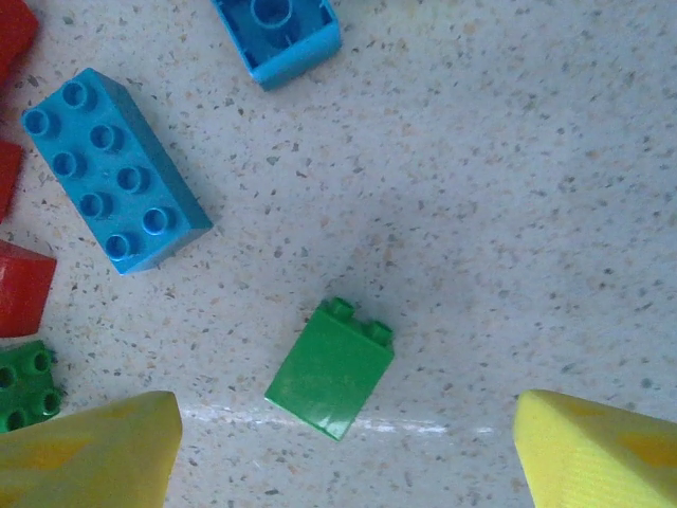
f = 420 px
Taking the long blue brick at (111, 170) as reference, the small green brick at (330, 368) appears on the right side in the photo.
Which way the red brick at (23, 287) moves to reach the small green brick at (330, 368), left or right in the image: right.
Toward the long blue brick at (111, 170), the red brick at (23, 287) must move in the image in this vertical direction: up.
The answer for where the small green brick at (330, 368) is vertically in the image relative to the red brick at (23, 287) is down.
